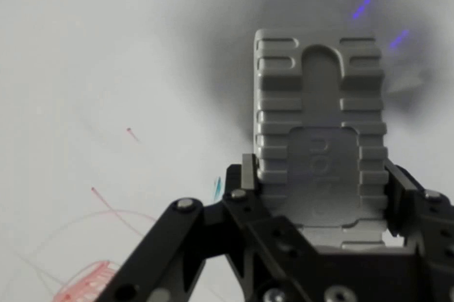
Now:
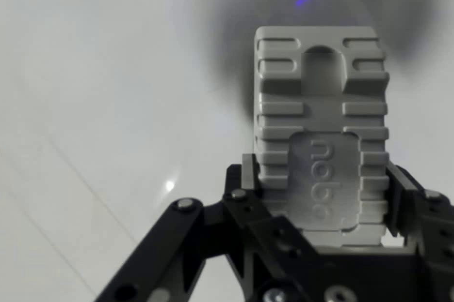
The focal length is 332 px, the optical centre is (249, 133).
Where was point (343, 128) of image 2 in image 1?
moved
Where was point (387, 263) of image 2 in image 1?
on the gripper
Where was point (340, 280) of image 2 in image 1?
on the gripper
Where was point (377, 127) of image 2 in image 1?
moved
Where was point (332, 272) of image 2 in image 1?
on the gripper
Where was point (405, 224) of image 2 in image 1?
on the gripper
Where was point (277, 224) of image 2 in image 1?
on the gripper
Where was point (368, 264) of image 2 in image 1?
on the gripper
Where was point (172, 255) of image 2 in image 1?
on the gripper
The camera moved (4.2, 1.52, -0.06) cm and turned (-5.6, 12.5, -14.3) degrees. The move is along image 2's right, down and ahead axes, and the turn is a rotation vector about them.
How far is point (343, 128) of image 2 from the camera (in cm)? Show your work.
Match in image 1: it moved, so can't triangulate
Depth ≈ 13.9 cm
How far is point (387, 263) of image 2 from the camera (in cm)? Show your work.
Match in image 1: it moves with the camera, so can't triangulate
Depth ≈ 9.2 cm
